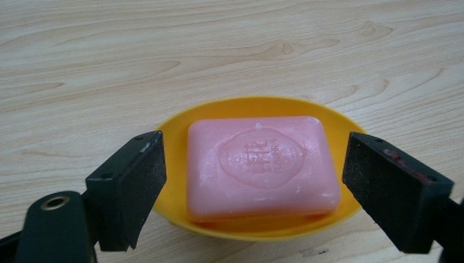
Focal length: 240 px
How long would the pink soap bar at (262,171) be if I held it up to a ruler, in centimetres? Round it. Best guess, 7 cm.
